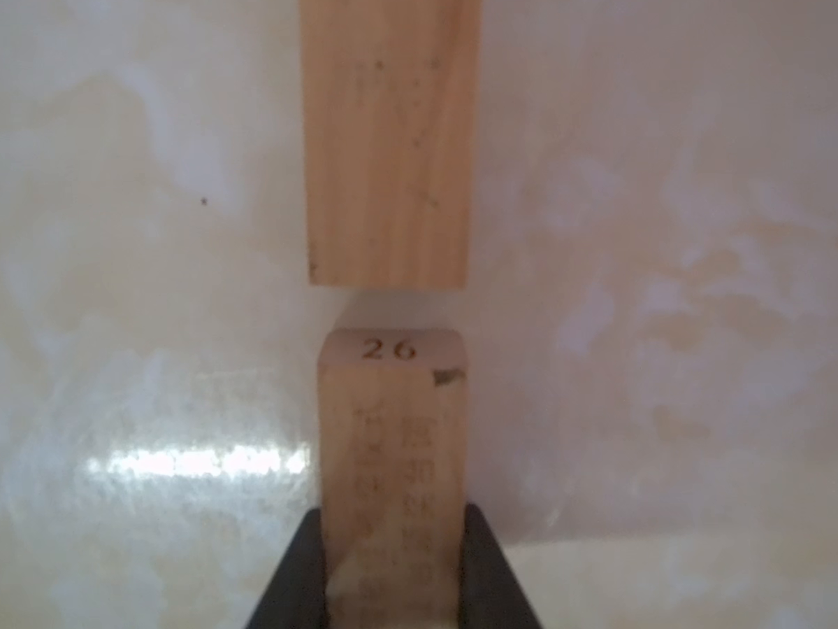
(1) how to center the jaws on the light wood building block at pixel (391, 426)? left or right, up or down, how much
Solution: 0.0in right; 1.3in up
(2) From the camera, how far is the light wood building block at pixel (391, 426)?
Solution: 2.9in
